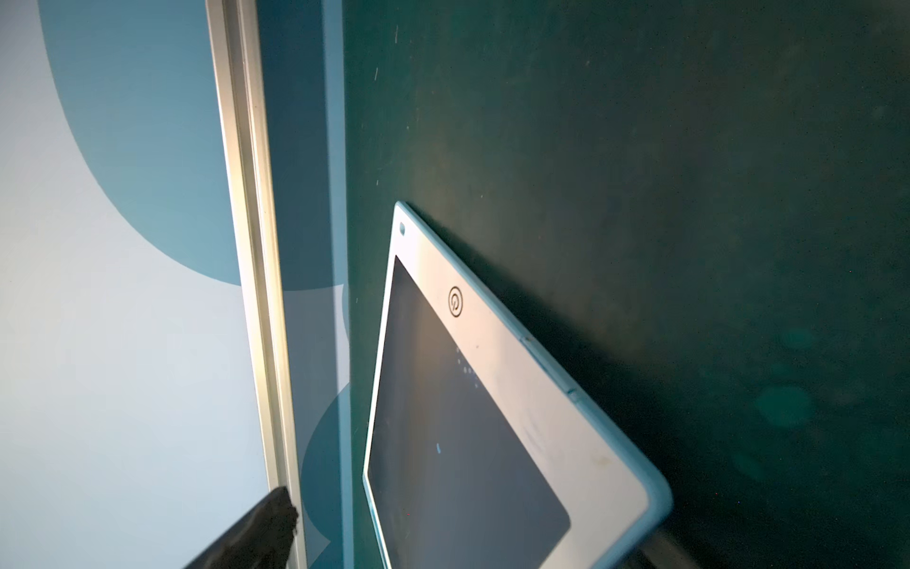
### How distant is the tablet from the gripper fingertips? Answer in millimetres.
30

